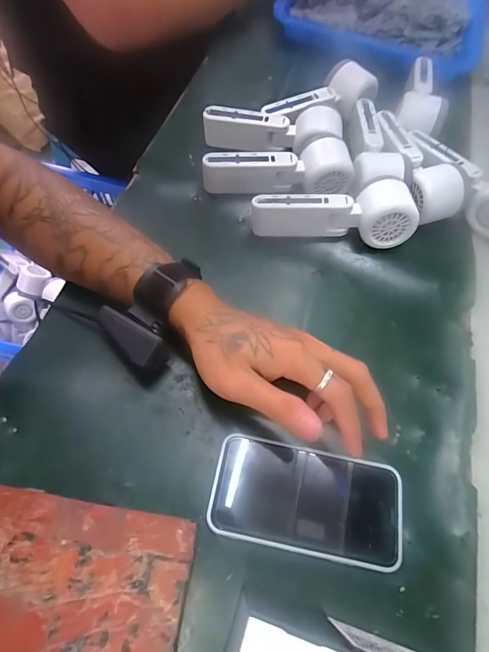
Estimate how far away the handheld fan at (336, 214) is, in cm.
38.6
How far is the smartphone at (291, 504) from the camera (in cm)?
28.3
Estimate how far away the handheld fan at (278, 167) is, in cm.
41.2
